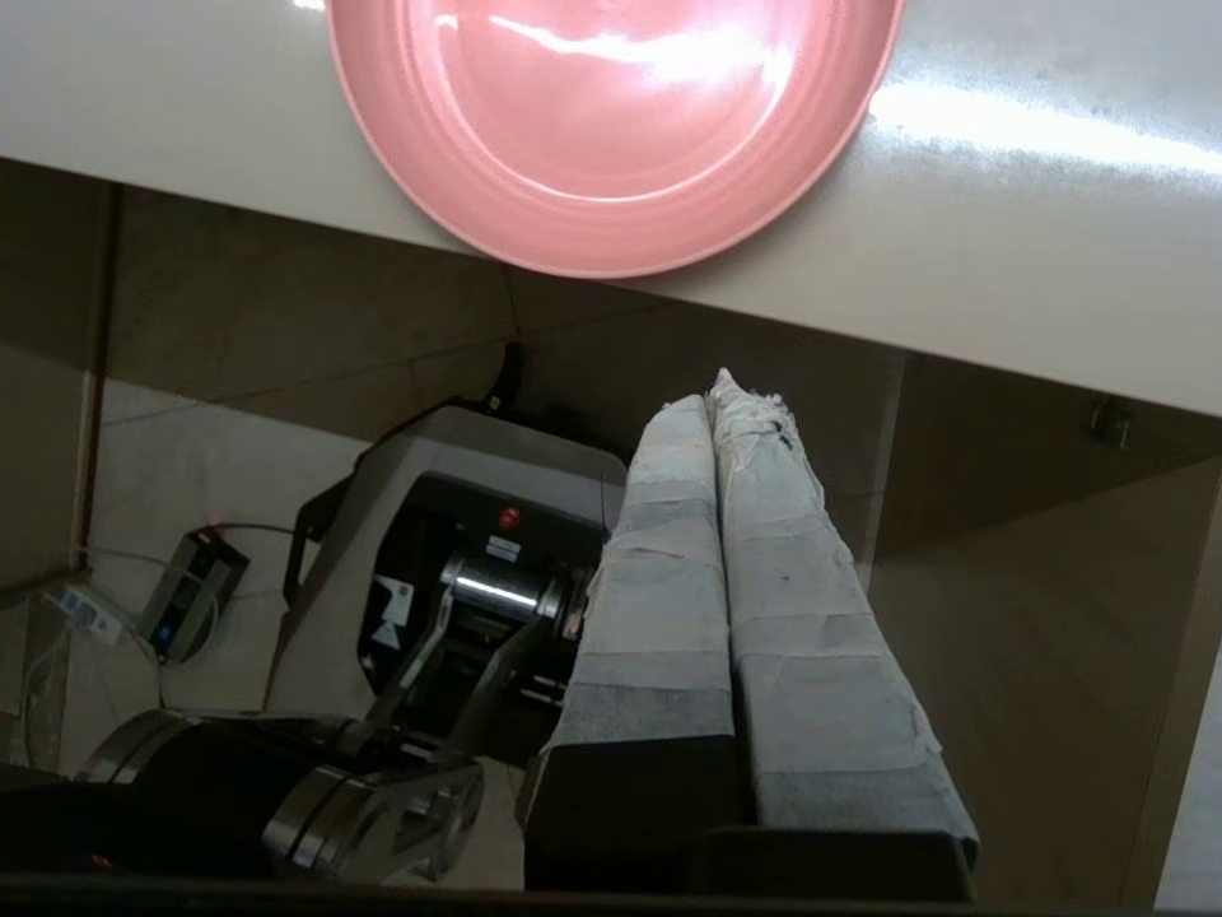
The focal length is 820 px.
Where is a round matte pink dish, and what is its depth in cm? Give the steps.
Pixel: (605, 131)
Opposite edges: (368, 138), (849, 138)
Span in the image = 849 − 368 = 481 px
True span ≈ 16.8 cm
Distance = focal length × true span / span in the image = 820 × 16.8 / 481 = 28.6 cm
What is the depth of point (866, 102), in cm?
26.4
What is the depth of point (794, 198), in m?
0.273
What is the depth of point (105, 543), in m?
1.327
